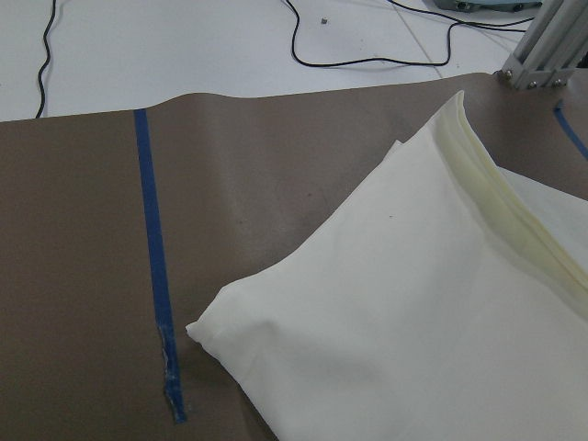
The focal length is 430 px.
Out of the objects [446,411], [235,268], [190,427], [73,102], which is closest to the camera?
[190,427]

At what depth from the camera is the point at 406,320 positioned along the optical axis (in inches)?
11.42

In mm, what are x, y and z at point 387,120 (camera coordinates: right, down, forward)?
(86, -95, 398)

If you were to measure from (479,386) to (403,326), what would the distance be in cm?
5.8

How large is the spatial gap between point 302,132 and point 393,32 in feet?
1.283

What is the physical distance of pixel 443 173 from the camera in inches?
14.55

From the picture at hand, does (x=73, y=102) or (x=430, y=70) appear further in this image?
(x=430, y=70)

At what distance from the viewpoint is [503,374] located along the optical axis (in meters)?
0.277

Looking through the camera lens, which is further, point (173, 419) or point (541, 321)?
point (541, 321)

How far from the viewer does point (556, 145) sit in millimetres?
406

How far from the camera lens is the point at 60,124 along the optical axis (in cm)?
35.1

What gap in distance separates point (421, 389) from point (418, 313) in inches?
1.97

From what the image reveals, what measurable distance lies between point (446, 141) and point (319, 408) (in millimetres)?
258

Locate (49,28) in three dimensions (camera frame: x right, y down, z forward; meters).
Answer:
(-0.332, -0.264, 0.574)

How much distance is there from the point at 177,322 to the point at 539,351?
0.242 metres

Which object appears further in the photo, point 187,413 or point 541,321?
point 541,321

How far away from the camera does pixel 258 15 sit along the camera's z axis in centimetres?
65.0

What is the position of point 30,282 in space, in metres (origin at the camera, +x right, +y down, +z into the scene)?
(-0.171, 0.039, 0.276)

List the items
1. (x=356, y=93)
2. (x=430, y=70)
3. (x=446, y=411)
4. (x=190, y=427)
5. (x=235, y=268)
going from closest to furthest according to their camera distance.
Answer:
(x=190, y=427) < (x=446, y=411) < (x=235, y=268) < (x=356, y=93) < (x=430, y=70)

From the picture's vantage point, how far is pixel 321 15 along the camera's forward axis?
2.197ft

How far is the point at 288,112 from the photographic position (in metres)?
0.388

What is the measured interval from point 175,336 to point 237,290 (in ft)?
0.159

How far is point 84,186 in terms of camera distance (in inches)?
12.65
